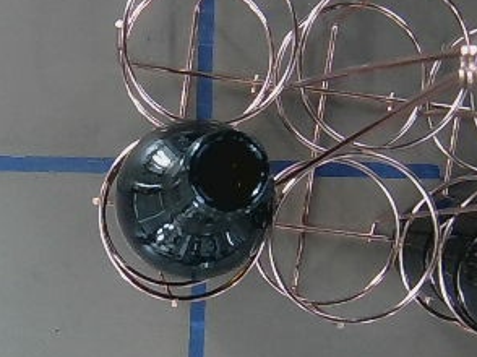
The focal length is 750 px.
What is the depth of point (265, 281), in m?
0.493
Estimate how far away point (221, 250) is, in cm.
31.8
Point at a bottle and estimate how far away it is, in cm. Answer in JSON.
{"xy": [193, 184], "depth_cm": 23.4}
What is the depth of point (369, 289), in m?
0.450
